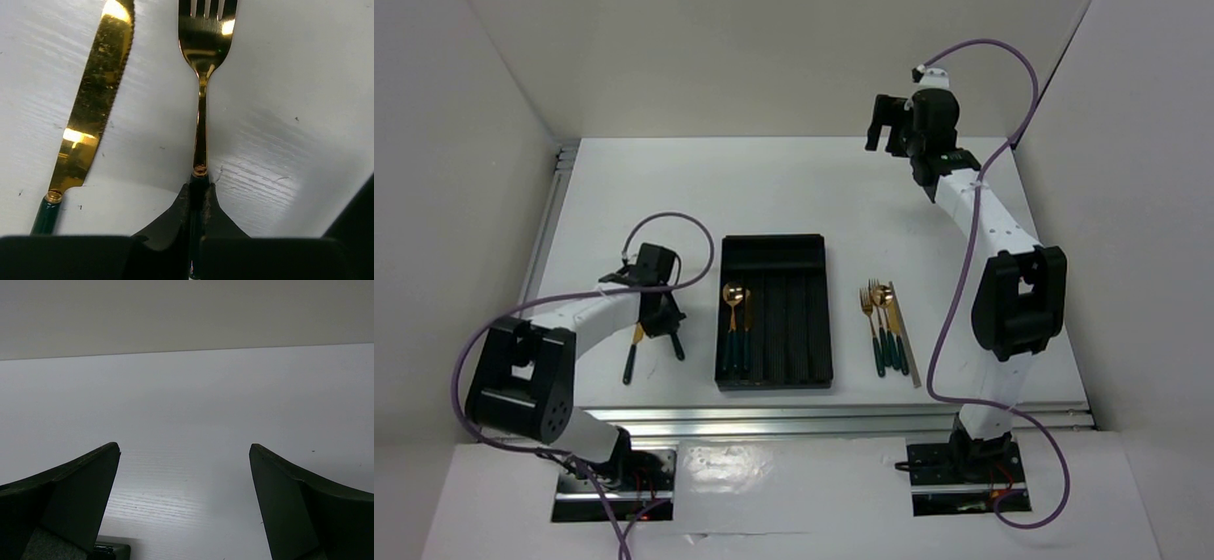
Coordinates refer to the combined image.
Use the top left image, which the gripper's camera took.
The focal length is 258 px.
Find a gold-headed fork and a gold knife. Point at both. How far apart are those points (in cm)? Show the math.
Gold-headed fork: at (205, 39), depth ~ 11.2 cm
Gold knife: at (91, 111), depth ~ 12.3 cm
Offset across the image ~ 6.2 cm
Depth offset = 12.3 - 11.2 = 1.1 cm
Straight-line distance = sqrt(offset across the image**2 + depth offset**2) = sqrt(6.2**2 + 1.1**2) = 6.3 cm
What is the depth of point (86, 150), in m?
0.132
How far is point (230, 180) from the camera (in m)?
0.149
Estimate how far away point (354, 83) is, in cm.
12.9
